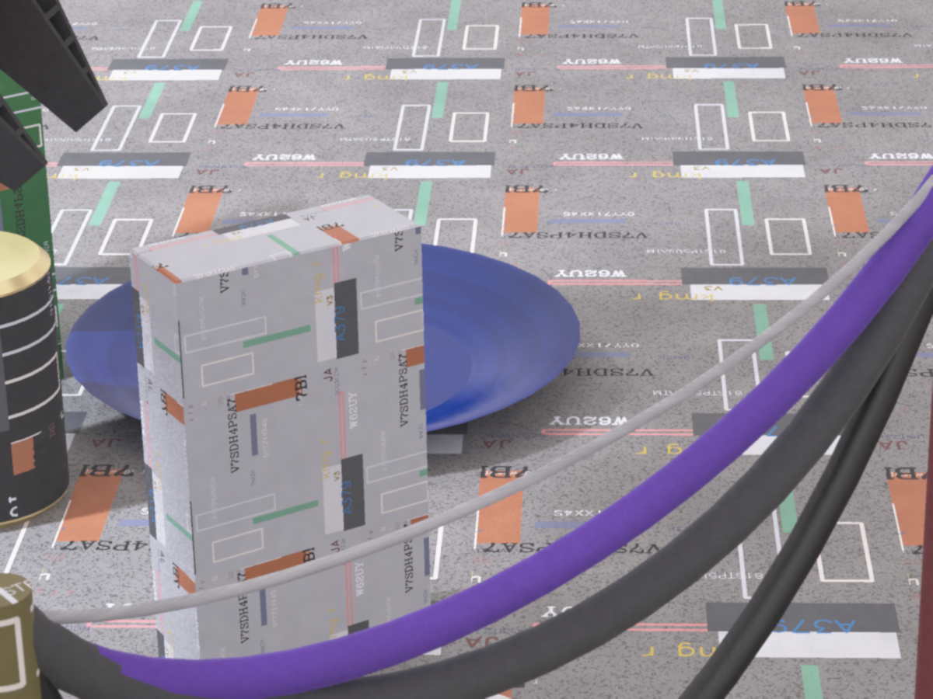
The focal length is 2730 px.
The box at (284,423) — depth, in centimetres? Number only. 98.3
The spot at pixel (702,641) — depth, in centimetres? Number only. 104.9
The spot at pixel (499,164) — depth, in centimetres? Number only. 154.1
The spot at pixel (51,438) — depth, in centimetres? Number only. 114.5
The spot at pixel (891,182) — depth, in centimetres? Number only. 150.3
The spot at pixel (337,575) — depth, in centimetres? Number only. 102.0
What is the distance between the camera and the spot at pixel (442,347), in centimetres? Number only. 129.8
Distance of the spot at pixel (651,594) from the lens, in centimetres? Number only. 68.4
